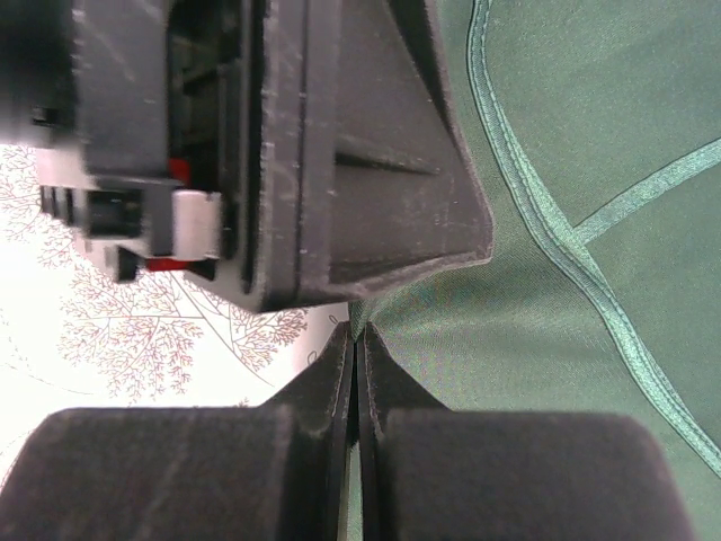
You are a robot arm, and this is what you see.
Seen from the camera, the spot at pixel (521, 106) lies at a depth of 16.5 cm.
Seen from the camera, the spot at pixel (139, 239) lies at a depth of 5.8 cm.
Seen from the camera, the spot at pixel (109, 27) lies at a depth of 5.2 cm.
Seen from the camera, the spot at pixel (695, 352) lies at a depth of 18.6 cm.
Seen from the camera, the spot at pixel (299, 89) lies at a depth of 5.6 cm.
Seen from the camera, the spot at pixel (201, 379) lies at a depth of 17.8 cm.
